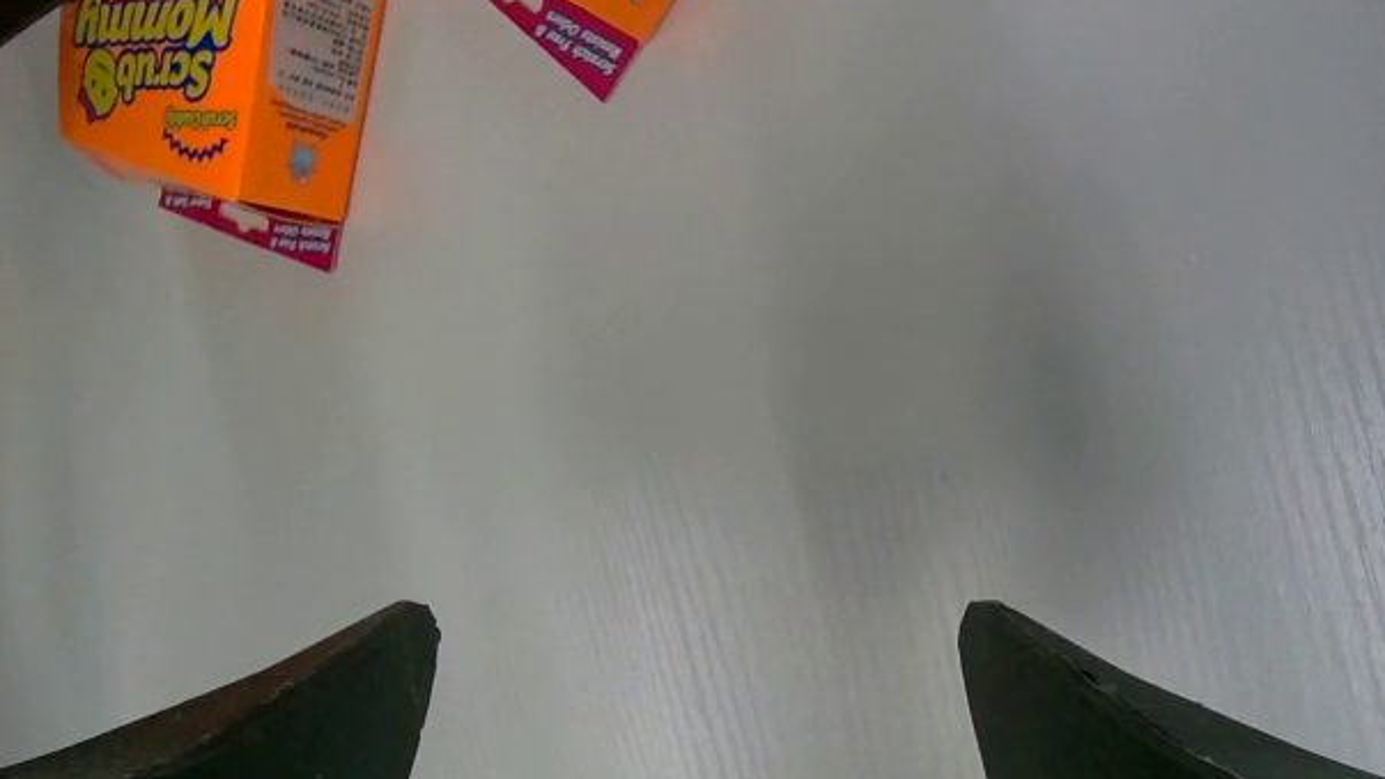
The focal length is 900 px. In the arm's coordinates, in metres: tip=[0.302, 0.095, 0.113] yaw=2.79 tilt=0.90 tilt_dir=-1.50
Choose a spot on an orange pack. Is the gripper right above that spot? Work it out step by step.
Orange pack: pixel (214, 74)
Where the gripper would land: (871, 549)
Error right in the picture ≈ -0.193 m
Error up in the picture ≈ 0.138 m
Picture right, in the arm's axes = (cos(yaw), sin(yaw)) = (cos(2.79), sin(2.79)) = (-0.939, 0.344)
Picture up, in the arm's axes = (-sin(yaw), cos(yaw)) = (-0.344, -0.939)
Move = error right × picture right + error up × picture up = -0.193 × (-0.939, 0.344) + 0.138 × (-0.344, -0.939) = (0.134, -0.196) m
Target = tip + move = (0.302, 0.095) + (0.134, -0.196) = (0.436, -0.101) m
Length of the move = √(0.134² + (-0.196)²) = 0.237 m
Lined up (within 0.02 m)? 0.237 ≥ 0.02, so no
